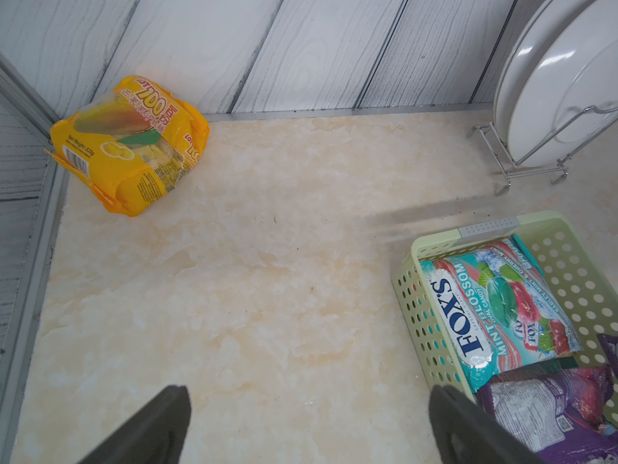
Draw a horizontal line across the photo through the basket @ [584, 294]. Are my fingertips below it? yep
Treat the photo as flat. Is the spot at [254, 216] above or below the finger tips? above
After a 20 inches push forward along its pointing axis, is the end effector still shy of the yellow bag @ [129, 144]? nope
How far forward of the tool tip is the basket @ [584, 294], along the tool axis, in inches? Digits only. 7.1
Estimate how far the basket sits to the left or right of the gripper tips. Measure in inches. 12.8 to the right
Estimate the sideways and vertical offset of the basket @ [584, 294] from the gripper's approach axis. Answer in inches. 12.8 to the right / 3.6 down
